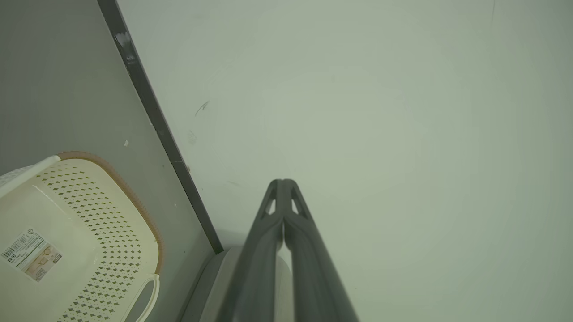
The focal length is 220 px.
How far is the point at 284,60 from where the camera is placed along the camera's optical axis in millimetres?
502

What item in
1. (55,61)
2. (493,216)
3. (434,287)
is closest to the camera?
(55,61)

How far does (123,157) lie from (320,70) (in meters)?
0.513

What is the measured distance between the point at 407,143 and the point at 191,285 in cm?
81.3

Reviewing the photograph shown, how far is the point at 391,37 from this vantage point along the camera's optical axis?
17.62 inches

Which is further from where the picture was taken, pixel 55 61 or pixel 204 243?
pixel 204 243

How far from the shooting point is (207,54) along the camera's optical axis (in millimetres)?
518

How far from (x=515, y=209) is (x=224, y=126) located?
2.820ft

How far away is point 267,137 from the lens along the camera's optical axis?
2.005ft

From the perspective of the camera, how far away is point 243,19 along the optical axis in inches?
18.51

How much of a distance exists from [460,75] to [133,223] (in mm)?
725

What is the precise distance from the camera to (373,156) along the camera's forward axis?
0.595 m

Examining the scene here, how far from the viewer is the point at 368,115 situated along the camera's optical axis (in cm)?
54.2

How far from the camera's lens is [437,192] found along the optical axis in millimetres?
617

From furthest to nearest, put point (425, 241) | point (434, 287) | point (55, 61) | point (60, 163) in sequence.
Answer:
point (434, 287) > point (425, 241) > point (55, 61) > point (60, 163)

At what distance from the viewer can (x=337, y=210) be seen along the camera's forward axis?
0.708 m

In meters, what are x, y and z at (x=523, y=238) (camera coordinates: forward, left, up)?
(0.649, -0.743, -0.260)

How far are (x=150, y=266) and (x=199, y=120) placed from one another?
0.367 m

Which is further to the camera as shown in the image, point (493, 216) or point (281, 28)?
point (493, 216)

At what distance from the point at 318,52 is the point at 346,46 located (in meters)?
0.061

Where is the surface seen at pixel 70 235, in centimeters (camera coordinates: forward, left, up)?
(39.0, 39.9, -15.0)

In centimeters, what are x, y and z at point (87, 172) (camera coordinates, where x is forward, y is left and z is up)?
(33.4, 31.0, -2.8)

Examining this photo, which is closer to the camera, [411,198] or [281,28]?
[281,28]
